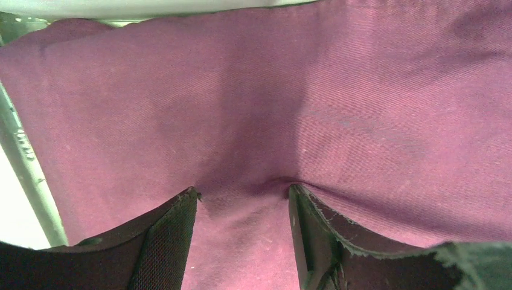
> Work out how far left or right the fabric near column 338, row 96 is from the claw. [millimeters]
Roughly 47 millimetres right for the fabric near column 338, row 96.
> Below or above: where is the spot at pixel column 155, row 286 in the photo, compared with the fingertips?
The spot at pixel column 155, row 286 appears below the fingertips in the photo.
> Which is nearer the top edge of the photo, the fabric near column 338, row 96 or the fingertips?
The fabric near column 338, row 96 is nearer the top of the photo than the fingertips.
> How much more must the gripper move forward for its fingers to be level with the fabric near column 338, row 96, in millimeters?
Something like 23 millimetres.
